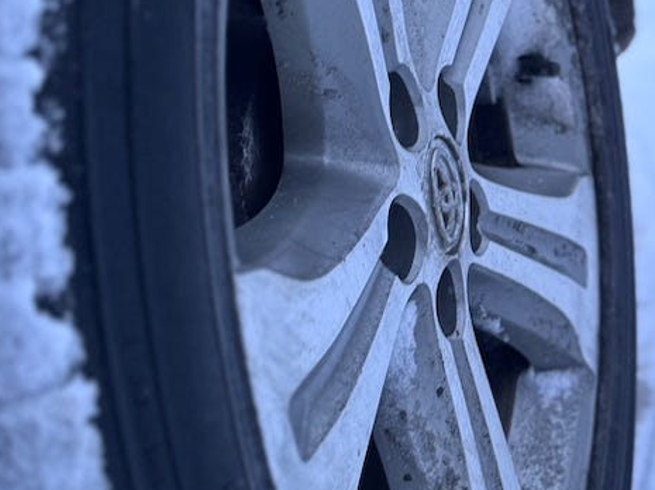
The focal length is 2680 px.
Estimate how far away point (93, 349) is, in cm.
103.3
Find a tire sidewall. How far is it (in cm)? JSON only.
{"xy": [164, 185], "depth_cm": 107.1}
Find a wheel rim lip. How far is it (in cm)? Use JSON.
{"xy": [413, 193], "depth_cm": 134.3}
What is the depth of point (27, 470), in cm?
101.6
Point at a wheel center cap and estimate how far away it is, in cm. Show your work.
Position in the image: (445, 193)
Edges: (441, 138), (451, 248)
Size in the image = sqrt((451 - 441)^2 + (248 - 138)^2) = 110 px
Physical size ≈ 5.7 cm
Distance from the camera = focal length * physical size / size in the image = 2680 * 5.7 / 110 = 138.9 cm
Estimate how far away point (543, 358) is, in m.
1.556
